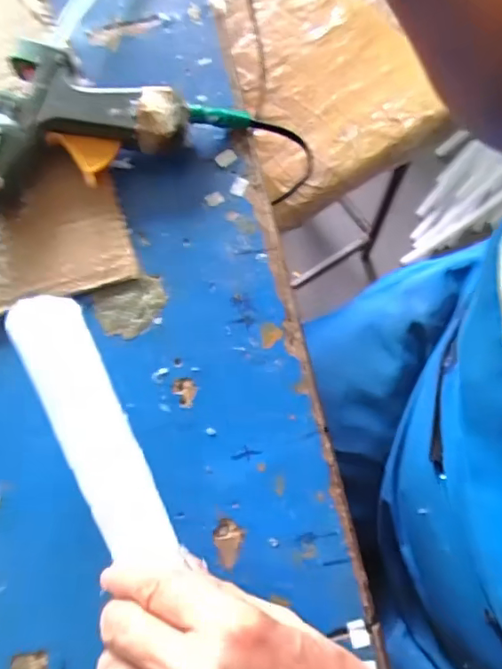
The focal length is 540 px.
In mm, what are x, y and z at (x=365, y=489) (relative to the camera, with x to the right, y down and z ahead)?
(76, 103, 355)

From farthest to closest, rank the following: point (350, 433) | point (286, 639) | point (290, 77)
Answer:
1. point (290, 77)
2. point (350, 433)
3. point (286, 639)

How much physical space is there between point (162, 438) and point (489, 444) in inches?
6.42

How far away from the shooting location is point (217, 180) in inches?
13.25

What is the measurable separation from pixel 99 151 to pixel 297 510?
23.6 centimetres

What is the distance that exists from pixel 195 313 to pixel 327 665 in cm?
19.0

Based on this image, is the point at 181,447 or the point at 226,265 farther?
the point at 226,265

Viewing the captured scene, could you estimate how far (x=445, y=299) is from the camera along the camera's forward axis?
0.363 meters

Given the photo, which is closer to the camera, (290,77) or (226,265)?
(226,265)

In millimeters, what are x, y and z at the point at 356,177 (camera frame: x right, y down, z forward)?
(112, -166, 587)

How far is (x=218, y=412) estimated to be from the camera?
0.976ft

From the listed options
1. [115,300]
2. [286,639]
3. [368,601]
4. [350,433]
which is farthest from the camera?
[350,433]

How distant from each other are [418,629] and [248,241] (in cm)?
26.6

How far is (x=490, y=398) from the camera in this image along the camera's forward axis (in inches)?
8.91

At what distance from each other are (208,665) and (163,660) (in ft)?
0.056

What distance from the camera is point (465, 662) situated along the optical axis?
309 millimetres

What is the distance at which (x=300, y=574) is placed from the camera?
0.273 metres

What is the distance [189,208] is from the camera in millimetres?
332

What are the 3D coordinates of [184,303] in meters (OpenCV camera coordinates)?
(-0.039, -0.018, 0.314)

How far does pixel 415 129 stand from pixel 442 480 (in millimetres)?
415

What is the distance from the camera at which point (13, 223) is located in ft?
1.058

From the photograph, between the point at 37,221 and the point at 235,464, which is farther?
the point at 37,221

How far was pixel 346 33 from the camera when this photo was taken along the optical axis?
2.015 ft
